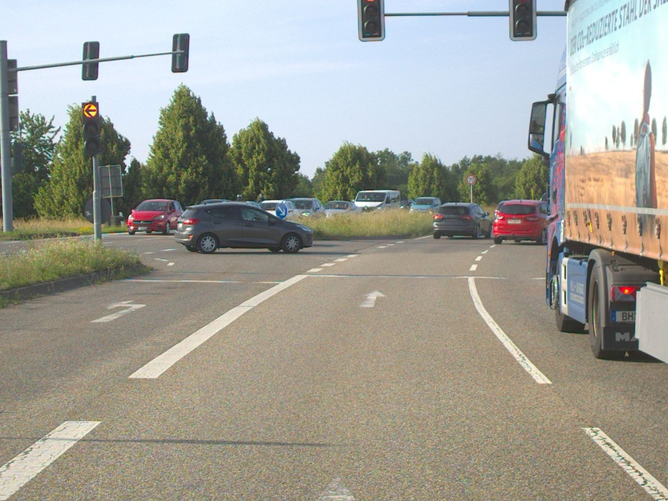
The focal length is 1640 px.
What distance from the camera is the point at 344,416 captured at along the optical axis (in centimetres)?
1181

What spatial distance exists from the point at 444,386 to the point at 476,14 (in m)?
26.7

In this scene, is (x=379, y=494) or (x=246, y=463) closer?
(x=379, y=494)

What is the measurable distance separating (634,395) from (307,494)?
5.44 meters

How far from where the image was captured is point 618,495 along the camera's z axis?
28.7 ft

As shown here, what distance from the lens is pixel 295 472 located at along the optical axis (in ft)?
30.6

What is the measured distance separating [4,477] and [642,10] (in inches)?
310

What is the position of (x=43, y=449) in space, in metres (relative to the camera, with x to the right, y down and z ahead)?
(-1.79, 1.22, 10.06)

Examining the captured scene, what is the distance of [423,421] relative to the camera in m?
11.7

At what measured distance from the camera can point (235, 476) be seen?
9209mm

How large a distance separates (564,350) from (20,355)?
5.67m

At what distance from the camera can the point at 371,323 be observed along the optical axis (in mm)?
21008

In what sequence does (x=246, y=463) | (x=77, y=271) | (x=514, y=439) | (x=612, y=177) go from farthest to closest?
(x=77, y=271)
(x=612, y=177)
(x=514, y=439)
(x=246, y=463)

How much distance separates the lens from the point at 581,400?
12.9 metres

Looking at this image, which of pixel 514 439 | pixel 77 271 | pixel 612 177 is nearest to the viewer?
pixel 514 439

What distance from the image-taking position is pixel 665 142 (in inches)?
514

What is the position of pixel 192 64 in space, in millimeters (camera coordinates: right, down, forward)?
(-5175, -6758, 59558)

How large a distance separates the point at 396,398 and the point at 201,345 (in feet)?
16.7

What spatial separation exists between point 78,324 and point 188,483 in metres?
11.6

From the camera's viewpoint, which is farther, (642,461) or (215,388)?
(215,388)

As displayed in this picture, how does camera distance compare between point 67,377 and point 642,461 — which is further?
point 67,377

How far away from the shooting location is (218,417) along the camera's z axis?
1176cm

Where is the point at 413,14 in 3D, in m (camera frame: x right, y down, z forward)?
(1.94, -5.71, 39.89)
